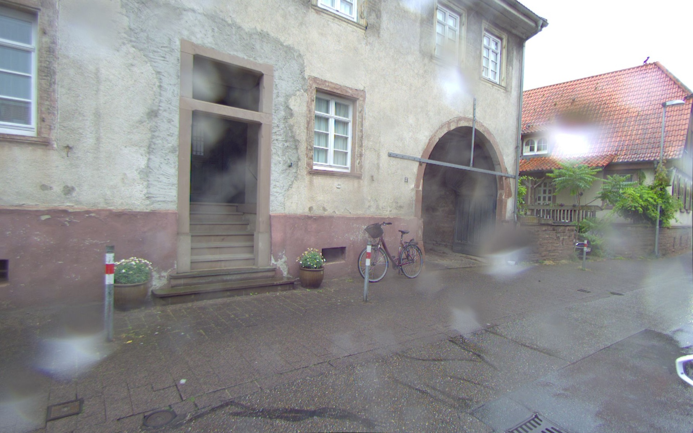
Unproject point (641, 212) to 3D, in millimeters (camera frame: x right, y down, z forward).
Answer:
(12829, -277, 15595)

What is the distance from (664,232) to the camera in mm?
16545

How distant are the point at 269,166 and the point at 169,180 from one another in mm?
1623

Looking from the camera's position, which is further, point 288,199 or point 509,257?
point 509,257

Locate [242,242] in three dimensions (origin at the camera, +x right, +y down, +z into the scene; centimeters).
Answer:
(-191, 41, 639)

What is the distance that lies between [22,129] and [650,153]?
21623 mm

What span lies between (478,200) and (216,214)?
8.10m

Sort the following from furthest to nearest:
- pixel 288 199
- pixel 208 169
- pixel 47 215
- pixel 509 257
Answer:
pixel 509 257, pixel 208 169, pixel 288 199, pixel 47 215

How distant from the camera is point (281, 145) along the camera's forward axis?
6.33m

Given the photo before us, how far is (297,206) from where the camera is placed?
6.54m

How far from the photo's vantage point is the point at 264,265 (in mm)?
6211

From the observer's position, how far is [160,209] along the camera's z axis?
16.9 ft

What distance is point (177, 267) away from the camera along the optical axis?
5.33m

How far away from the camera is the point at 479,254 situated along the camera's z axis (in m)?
11.3

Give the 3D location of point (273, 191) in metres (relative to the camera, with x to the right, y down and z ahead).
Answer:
(-1.34, -0.47, 6.29)

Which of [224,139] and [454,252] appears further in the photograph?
[454,252]

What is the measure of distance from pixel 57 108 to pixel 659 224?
69.2ft

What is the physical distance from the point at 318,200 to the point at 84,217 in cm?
360

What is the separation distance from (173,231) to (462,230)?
30.0ft

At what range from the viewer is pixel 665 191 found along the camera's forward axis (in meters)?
16.2

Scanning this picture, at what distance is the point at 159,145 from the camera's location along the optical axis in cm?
513

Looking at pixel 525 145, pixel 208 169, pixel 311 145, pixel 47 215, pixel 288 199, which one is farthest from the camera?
pixel 525 145

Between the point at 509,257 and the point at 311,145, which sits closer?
the point at 311,145
